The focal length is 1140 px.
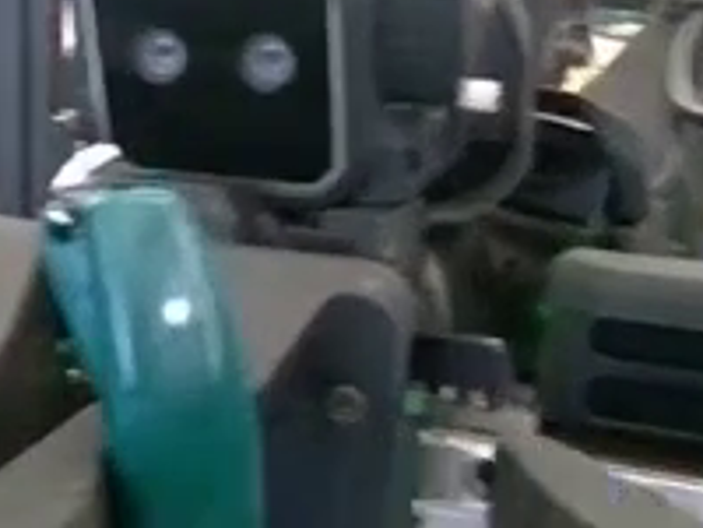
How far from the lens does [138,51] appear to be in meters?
0.180

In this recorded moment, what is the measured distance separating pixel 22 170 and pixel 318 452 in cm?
38.9

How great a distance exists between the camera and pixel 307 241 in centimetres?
18.1

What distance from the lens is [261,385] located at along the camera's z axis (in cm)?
13.3

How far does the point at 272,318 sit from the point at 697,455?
6.0cm

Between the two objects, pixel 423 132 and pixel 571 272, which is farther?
pixel 423 132

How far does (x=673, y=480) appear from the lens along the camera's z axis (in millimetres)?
150

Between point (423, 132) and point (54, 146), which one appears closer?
point (423, 132)

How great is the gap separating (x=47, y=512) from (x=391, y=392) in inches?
2.77

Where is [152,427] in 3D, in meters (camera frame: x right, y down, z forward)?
(-0.017, 0.014, 0.097)

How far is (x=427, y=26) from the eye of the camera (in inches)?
6.96

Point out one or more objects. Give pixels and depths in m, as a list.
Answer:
- green handle (159, 438): 0.097 m

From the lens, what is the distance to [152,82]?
0.182m

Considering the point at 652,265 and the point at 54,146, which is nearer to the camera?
the point at 652,265

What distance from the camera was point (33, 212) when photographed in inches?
20.15

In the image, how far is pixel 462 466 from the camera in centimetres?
15.7

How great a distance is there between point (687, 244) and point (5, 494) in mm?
254

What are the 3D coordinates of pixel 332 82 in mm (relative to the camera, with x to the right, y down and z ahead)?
(-4, -27, 173)
